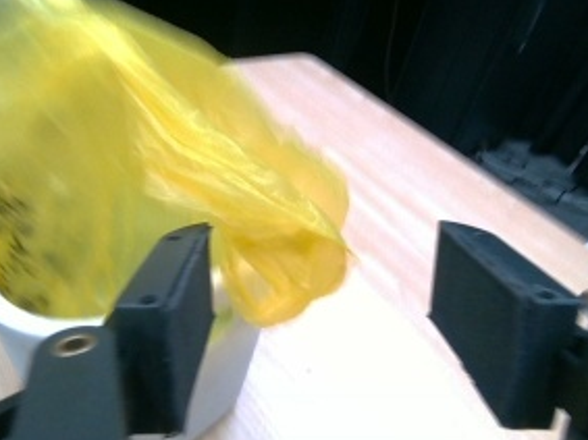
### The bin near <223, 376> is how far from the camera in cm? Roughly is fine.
Its depth is about 22 centimetres.

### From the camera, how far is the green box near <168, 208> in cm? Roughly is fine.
I can't spot any green box.

